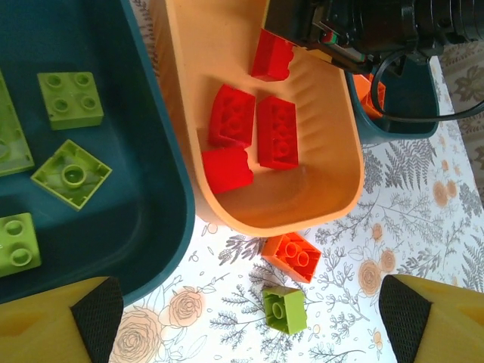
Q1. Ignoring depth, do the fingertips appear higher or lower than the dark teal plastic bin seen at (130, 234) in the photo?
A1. In the photo, the fingertips appear lower than the dark teal plastic bin seen at (130, 234).

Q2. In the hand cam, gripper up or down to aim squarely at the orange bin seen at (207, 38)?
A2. It's up.

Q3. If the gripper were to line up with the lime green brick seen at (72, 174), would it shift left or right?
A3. From what I can see, left.

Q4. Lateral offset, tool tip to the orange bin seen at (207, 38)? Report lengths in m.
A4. That's 0.037 m to the left.

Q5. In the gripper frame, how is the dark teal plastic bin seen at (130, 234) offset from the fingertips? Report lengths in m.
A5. The gripper should go 0.084 m to the left, 0.053 m down and 0.102 m forward.

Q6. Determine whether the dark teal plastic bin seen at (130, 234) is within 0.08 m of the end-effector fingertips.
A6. no

